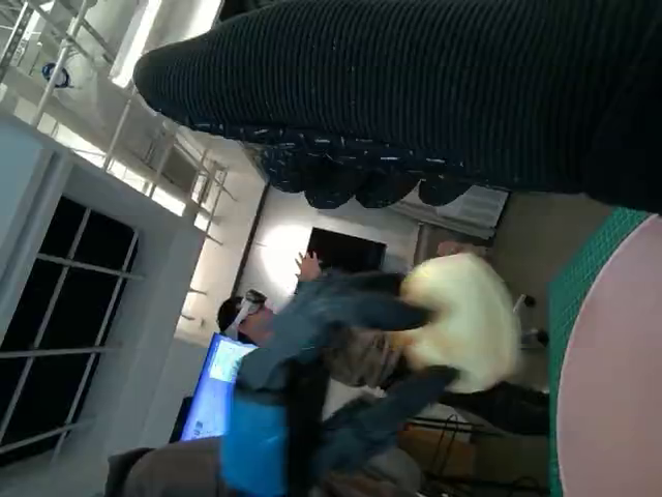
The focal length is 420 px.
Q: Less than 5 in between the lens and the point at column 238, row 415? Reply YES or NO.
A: NO.
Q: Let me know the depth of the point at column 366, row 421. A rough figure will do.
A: About 8 in.
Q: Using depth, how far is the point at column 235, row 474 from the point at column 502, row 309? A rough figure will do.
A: About 6 in.
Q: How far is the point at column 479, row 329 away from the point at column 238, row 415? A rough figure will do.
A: About 5 in.
